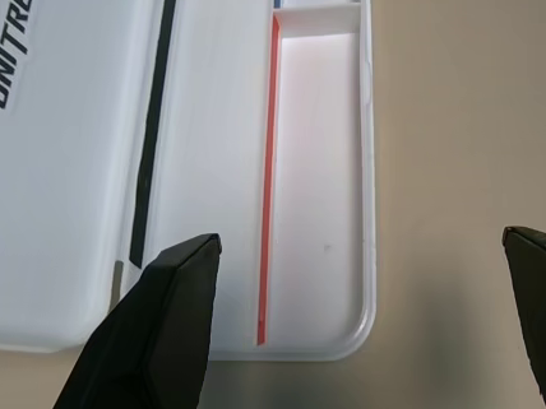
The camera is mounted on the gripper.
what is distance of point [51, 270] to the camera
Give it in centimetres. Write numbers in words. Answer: seventeen centimetres
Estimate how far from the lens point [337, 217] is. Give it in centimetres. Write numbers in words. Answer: eighteen centimetres
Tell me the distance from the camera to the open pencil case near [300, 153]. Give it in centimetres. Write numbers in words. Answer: nineteen centimetres
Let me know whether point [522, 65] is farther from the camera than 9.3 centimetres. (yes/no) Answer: yes
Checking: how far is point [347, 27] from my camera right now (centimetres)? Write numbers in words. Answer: twenty-one centimetres
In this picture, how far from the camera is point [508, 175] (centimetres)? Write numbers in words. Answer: eighteen centimetres
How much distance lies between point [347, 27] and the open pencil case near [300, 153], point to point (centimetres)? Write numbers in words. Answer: six centimetres
